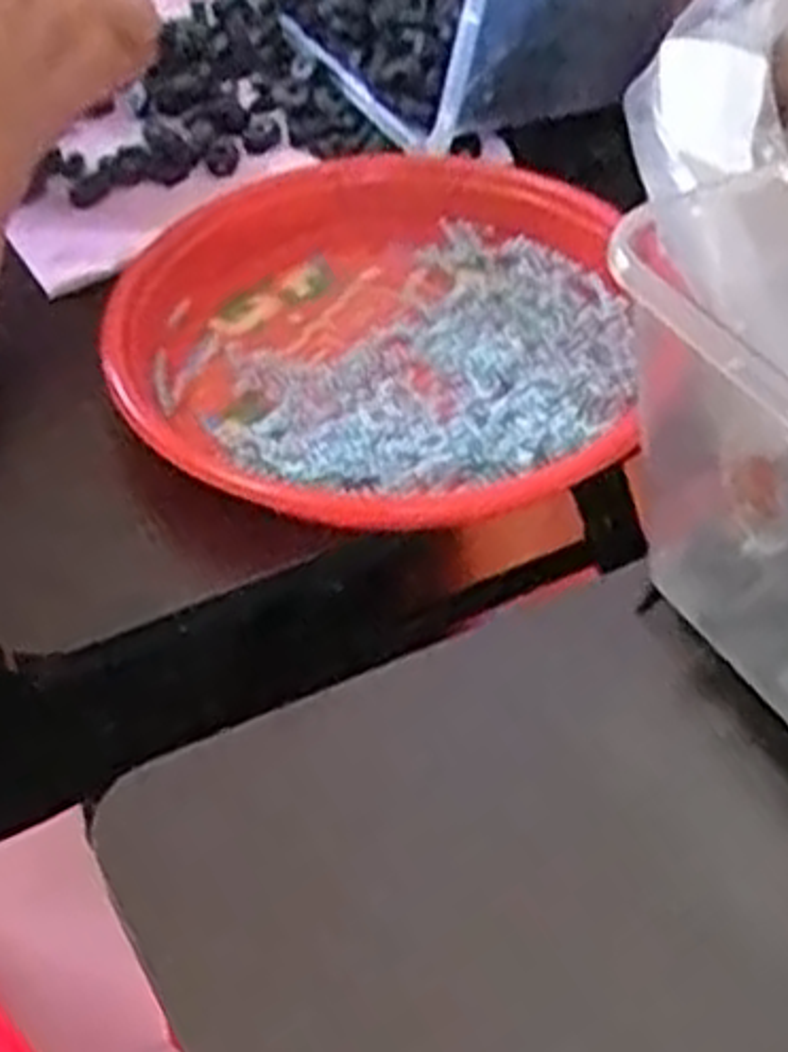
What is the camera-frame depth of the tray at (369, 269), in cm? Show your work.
Edges: (116, 410), (632, 410)
Actual size across the view: about 22.4 cm
Size in pixels = 632 - 116 = 516 px
Focal length: about 1420 px
Distance = focal length * actual size / size in pixels = 1420 * 22.4 / 516 = 61.6 cm
